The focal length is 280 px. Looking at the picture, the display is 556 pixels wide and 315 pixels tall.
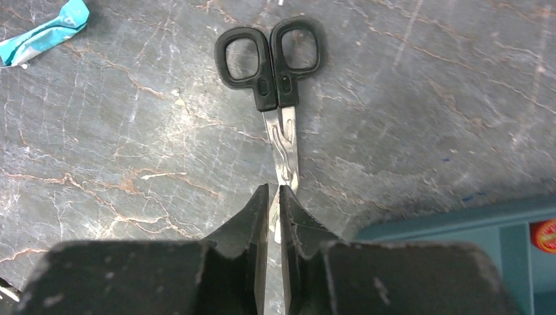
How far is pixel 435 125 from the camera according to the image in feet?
0.60

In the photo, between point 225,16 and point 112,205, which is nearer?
point 225,16

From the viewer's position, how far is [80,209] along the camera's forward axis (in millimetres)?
212

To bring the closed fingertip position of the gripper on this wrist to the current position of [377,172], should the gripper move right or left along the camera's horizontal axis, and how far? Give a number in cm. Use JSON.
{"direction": "right", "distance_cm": 7.0}

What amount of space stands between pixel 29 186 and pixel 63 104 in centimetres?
7.0

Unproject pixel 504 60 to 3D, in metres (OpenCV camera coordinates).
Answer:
(0.141, -0.061, 0.173)

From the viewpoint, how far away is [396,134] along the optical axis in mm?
186

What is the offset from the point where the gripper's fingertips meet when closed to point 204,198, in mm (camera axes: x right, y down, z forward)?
(-50, 12, 54)

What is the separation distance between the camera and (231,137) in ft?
0.64

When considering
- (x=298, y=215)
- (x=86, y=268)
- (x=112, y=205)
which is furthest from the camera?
(x=112, y=205)

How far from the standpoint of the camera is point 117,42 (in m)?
0.19

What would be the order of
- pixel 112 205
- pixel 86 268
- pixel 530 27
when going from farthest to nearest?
pixel 112 205
pixel 530 27
pixel 86 268

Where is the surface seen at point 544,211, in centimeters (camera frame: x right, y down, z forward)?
(15.6, 3.1, 16.4)

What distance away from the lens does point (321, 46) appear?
178 millimetres

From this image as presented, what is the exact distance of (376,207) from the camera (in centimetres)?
19.7

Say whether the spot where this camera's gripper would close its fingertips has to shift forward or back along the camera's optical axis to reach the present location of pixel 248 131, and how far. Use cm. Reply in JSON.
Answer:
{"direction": "forward", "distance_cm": 4.3}

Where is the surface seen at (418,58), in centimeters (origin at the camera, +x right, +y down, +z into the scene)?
(8.9, -6.2, 17.6)

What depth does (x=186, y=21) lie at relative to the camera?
180 mm

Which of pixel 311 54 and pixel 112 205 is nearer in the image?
pixel 311 54

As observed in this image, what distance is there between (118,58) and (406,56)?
0.19m

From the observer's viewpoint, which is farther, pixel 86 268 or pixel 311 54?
pixel 311 54

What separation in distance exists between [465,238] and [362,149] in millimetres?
96

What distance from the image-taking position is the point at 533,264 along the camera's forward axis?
0.20 m

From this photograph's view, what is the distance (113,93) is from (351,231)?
0.19 meters

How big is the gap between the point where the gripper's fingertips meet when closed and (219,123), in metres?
0.07

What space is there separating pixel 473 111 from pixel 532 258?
11.4 cm

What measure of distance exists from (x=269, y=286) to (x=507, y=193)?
0.18 meters
